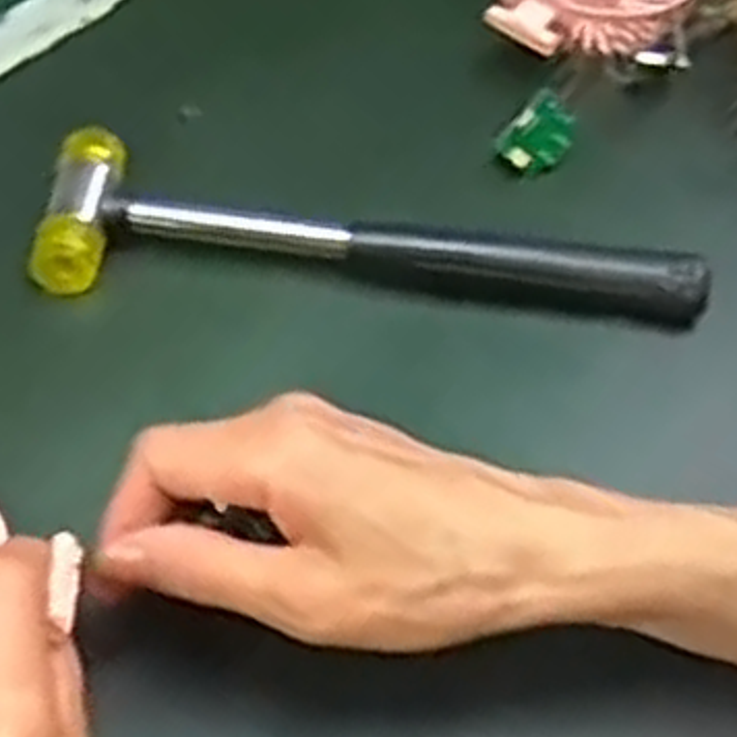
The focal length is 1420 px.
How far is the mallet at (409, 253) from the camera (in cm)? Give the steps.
Opposite edges: (32, 236), (710, 270)
True span ~ 24.9 cm
Span in pixels = sqrt((710 - 32)**2 + (270 - 236)**2) = 679 px
Depth = focal length * true span / span in pixels = 1420 * 24.9 / 679 = 52.1 cm
